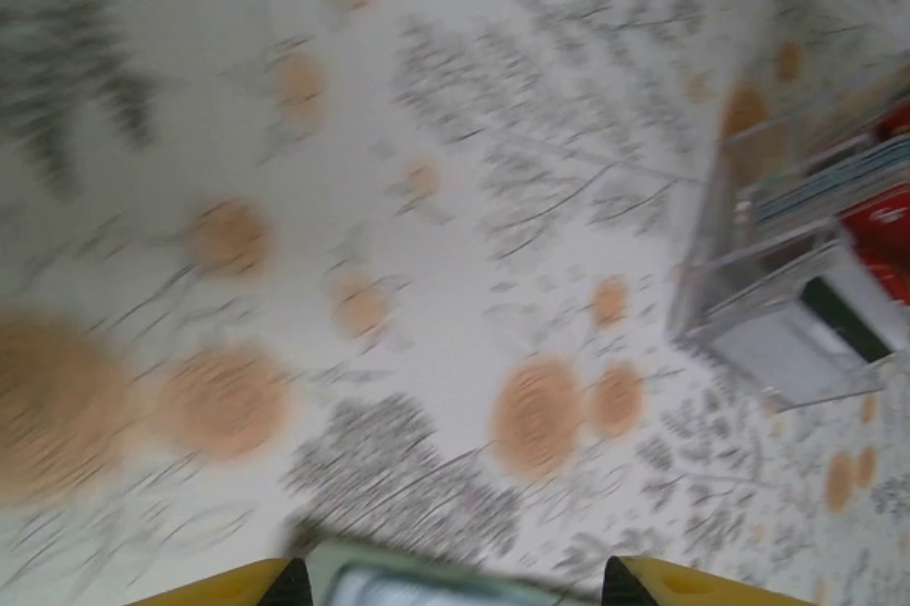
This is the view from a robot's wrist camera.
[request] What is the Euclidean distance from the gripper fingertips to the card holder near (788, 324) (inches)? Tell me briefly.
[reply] About 8.1 inches straight-line.
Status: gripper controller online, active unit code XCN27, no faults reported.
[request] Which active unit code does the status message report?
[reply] XCN27
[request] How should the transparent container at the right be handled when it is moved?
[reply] Grip gently and keep it upright
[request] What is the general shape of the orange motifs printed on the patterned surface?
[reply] Round or oval
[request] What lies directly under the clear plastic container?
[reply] A floral-patterned surface
